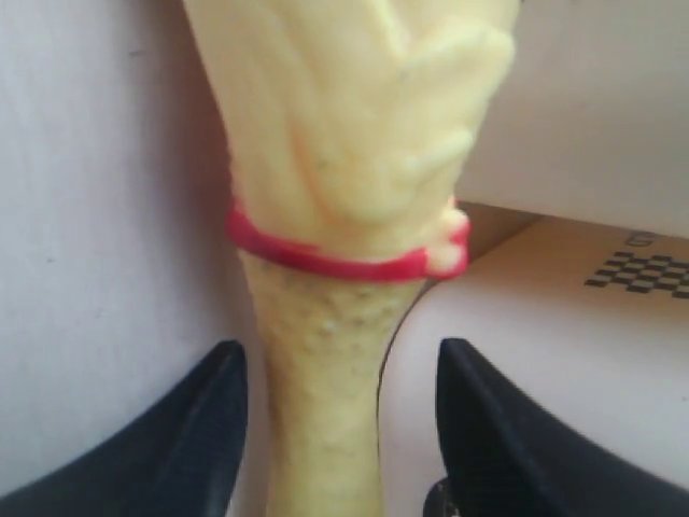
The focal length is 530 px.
Of the spot at 22,49 and the spot at 322,113, the one farther from the camera is the spot at 22,49.
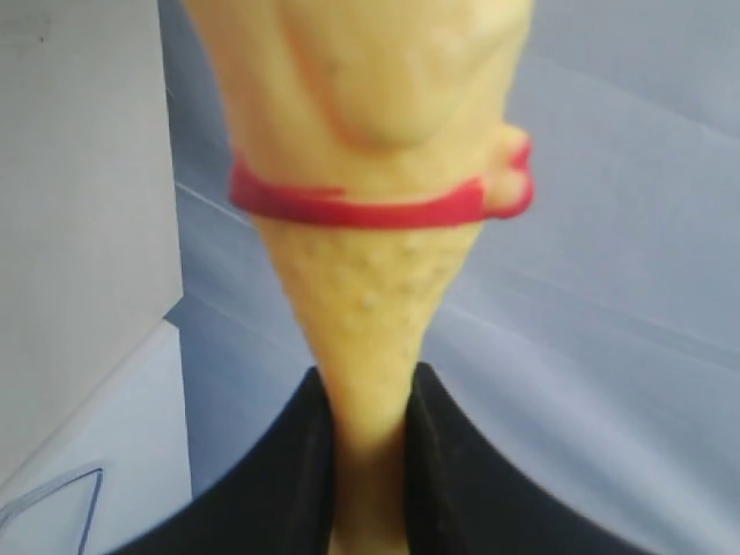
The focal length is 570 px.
Of the spot at 355,480 and the spot at 28,283, the one farther from the camera is the spot at 28,283.
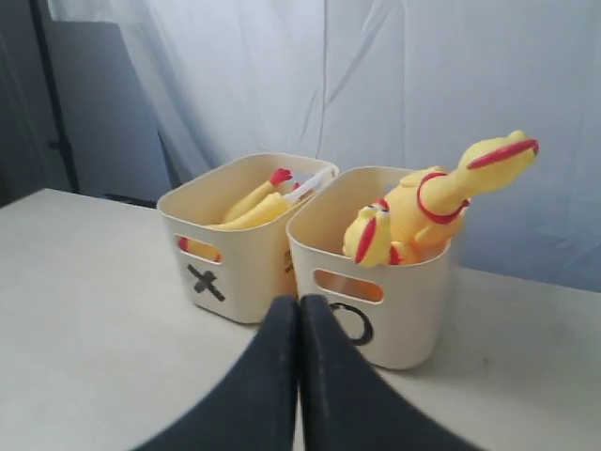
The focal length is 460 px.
Of the spot at 309,151 and the spot at 261,340, the one farther from the camera is the spot at 309,151.
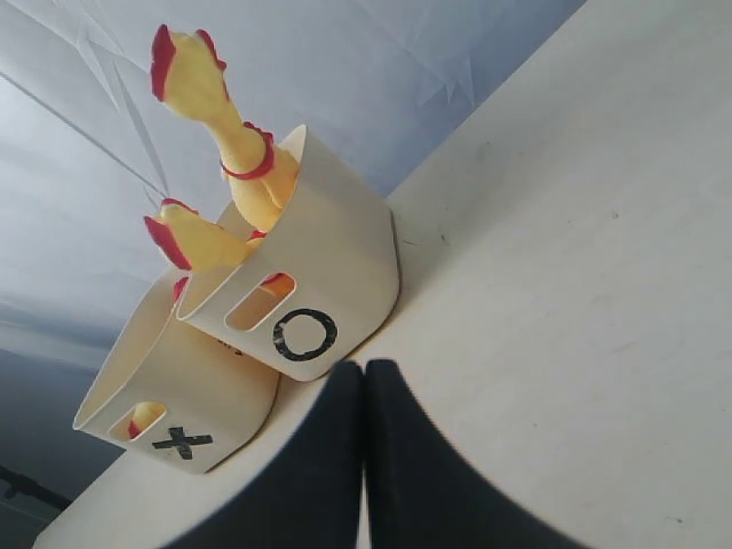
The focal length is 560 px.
Of the spot at 682,411 and the spot at 464,337, the one farther from the camera is the spot at 464,337.
